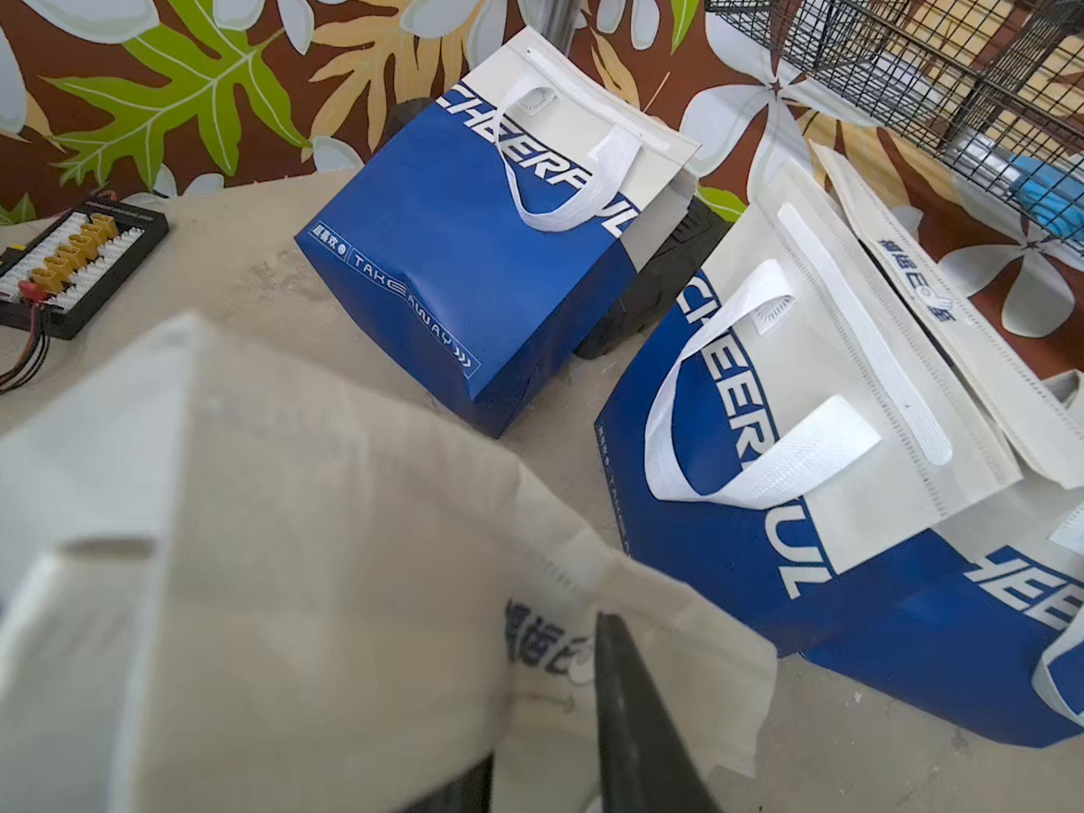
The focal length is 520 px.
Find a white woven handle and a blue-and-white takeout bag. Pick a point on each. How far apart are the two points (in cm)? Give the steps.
White woven handle: at (832, 437), depth ≈ 23.2 cm
Blue-and-white takeout bag: at (481, 243), depth ≈ 37.9 cm
Offset in the image plane ≈ 20.5 cm
Depth offset = 37.9 - 23.2 = 14.7 cm
Total distance = √(offset in the image plane² + depth offset²) = √(20.5² + 14.7²) = 25.2 cm
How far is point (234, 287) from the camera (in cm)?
47.5
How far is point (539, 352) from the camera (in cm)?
39.6
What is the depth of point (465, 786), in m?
0.061
